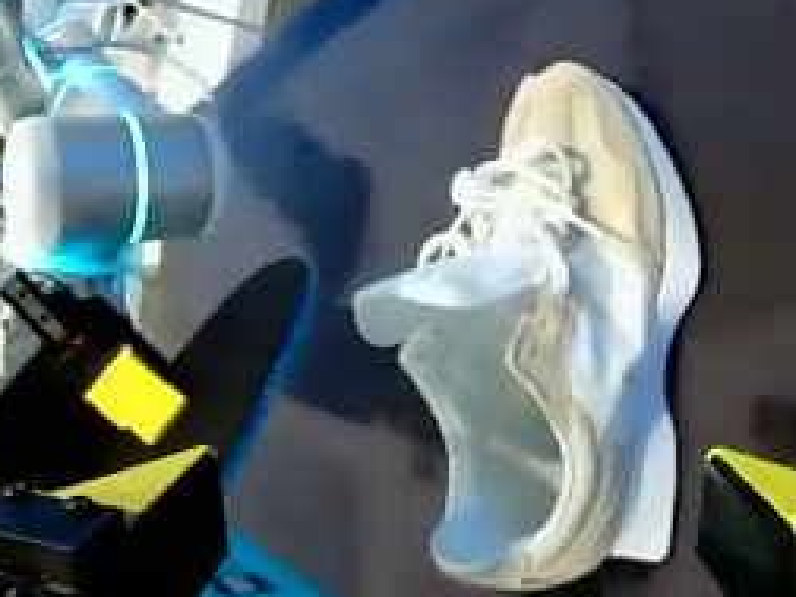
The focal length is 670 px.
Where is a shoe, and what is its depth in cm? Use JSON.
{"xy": [551, 333], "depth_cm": 28.3}
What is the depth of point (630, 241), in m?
0.320
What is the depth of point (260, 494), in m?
0.666
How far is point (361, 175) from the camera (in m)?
0.608
